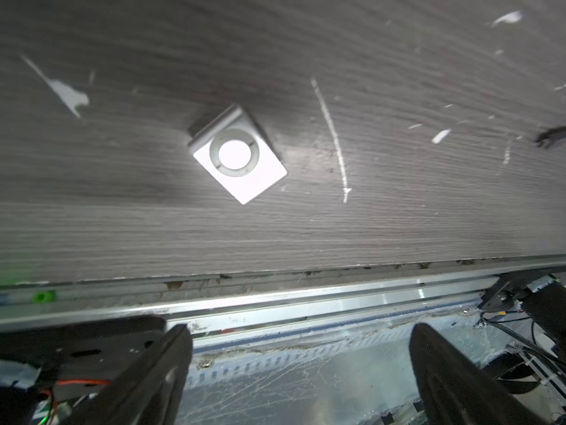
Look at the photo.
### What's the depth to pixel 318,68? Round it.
10 centimeters.

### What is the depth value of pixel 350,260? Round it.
20 centimeters.

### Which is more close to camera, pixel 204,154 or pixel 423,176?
Pixel 204,154.

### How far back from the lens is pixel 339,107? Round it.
12 centimeters.

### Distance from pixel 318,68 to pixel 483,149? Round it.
14 centimeters.

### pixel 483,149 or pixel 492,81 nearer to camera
Pixel 492,81.

